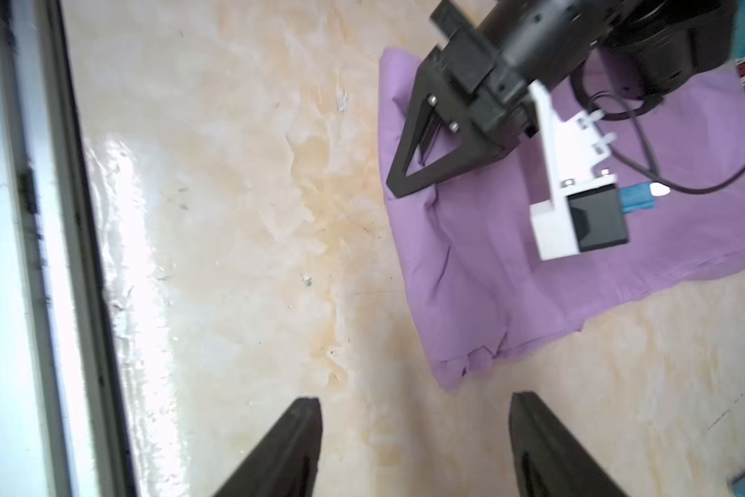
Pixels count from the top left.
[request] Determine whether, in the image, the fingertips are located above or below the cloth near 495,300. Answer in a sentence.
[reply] The fingertips appear below the cloth near 495,300 in the image.
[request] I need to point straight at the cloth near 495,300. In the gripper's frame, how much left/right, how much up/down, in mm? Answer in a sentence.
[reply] The in-plane displacement from the gripper axis to the cloth near 495,300 amounts to 70 mm right and 81 mm down.
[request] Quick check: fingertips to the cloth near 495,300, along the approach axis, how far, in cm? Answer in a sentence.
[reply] The cloth near 495,300 lies ahead of the gripper tips, along the gripper axis, by 16.3 cm.
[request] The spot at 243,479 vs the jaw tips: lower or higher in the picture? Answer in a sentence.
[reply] The spot at 243,479 is lower in the picture.
